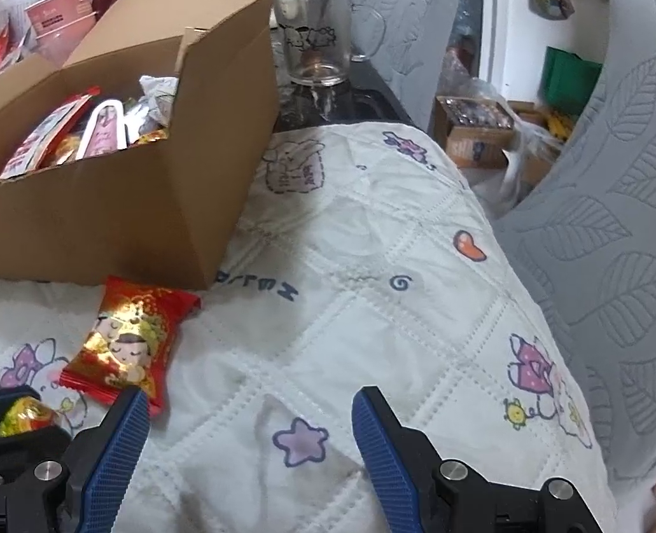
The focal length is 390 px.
* **distant one of the point at <51, 32>, the red snack packet at <126, 339>:** the point at <51, 32>
* **closer to viewer the point at <504, 205> vs the point at <563, 303>:** the point at <563, 303>
* **lens-to-point at <7, 35> distance:** 357 millimetres
* **Distance (the red snack packet at <126, 339>, the point at <200, 173>):** 84 millimetres
* **the point at <247, 397> distance from viewpoint:** 153 millimetres
